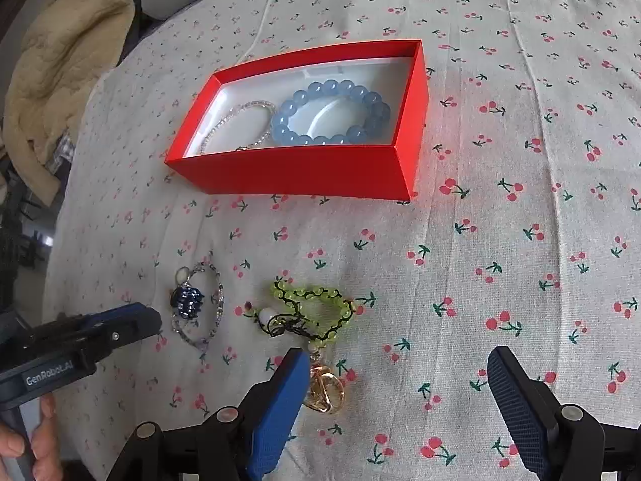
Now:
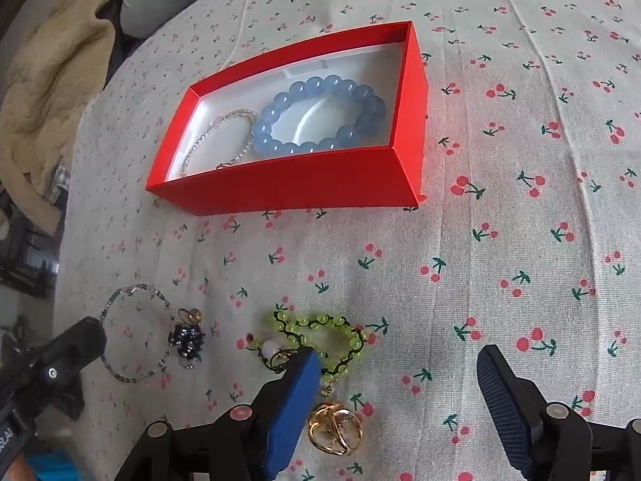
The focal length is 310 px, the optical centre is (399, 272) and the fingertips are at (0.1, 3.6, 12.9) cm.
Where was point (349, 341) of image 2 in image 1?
[340, 310]
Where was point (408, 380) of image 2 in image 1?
[389, 348]
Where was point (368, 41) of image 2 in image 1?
[381, 54]
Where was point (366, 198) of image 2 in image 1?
[366, 190]
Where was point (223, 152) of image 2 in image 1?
[242, 137]
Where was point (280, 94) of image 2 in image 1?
[298, 91]
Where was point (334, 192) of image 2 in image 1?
[338, 182]
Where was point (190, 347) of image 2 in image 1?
[190, 307]
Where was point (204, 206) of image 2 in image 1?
[217, 184]
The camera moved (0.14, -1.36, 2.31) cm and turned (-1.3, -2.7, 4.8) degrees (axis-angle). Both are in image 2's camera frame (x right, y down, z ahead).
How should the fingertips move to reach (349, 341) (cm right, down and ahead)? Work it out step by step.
In image 1: (340, 310)
Lens distortion: small
Corrected for the turn = (340, 310) rotated by (1.3, 2.7, -4.8) degrees = (358, 307)
Shift in y = 307 − 341 = -34 px
Pixels from centre = 307 − 272 = 35 px
Depth = (focal length × move down − pixels from centre × move ahead) / shift = (310 × (-1.36) − 35 × 2.31) / (-34) = (-421.6 − 80.85) / (-34) = -502.45 / (-34) = 14.8 cm
Right of the camera ≈ -2.5 cm
Down from the camera ≈ 3.4 cm
From the fingertips = (right, down, depth) − fingertips = (-2.5, 3.4, 14.8) − (0.1, 3.6, 12.9) = (-2.6, -0.2, 1.9) cm
If I closed now, would that point be between the fingertips? no
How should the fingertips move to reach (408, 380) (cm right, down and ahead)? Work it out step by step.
In image 1: (389, 348)
Lens distortion: small
Corrected for the turn = (389, 348) rotated by (1.3, 2.7, -4.8) degrees = (410, 341)
Shift in y = 341 − 380 = -39 px
Pixels from centre = 341 − 272 = 69 px
Depth = (focal length × move down − pixels from centre × move ahead) / shift = (310 × (-1.36) − 69 × 2.31) / (-39) = (-421.6 − 159.39) / (-39) = -580.99 / (-39) = 14.9 cm
Right of the camera ≈ 0.5 cm
Down from the camera ≈ 5.4 cm
From the fingertips = (right, down, depth) − fingertips = (0.5, 5.4, 14.9) − (0.1, 3.6, 12.9) = (0.4, 1.8, 2.0) cm
If I closed now, would that point be between the fingertips? no
